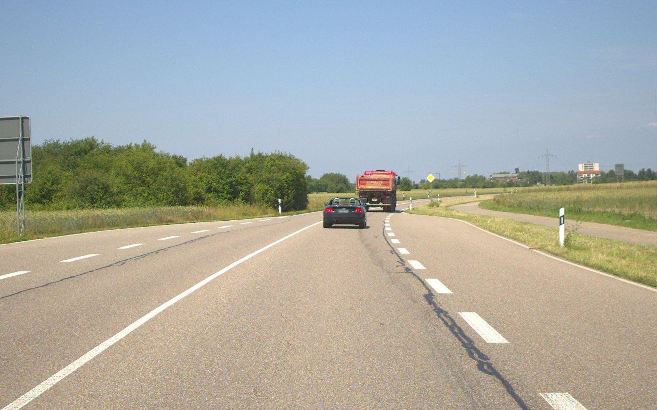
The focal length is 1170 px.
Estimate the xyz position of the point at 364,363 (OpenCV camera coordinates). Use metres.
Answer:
(0.34, 1.45, 10.56)

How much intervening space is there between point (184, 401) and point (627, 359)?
461 cm

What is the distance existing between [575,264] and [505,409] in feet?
59.7

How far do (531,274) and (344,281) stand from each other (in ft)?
13.3

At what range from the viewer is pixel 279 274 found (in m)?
21.4

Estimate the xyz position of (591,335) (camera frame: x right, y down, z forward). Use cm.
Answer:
(291, 147, 1285)

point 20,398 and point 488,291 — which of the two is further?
point 488,291

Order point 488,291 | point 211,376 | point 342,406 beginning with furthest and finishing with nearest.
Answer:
point 488,291 > point 211,376 > point 342,406

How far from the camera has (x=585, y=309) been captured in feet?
51.9

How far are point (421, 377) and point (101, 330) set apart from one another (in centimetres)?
445

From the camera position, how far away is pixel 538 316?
14.8 m

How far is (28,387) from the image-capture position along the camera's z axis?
29.7 feet

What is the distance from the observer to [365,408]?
27.3ft

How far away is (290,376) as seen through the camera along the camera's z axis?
9677mm

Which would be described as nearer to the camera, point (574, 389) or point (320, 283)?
point (574, 389)

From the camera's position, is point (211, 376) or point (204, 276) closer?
point (211, 376)

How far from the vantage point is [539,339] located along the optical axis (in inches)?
487

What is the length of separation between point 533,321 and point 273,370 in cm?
525

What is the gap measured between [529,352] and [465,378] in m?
1.88

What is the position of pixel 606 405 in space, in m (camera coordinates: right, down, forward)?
(2.05, 1.49, 8.60)

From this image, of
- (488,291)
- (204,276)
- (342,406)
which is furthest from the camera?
(204,276)

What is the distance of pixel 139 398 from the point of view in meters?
8.63

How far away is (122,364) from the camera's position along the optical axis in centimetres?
1032
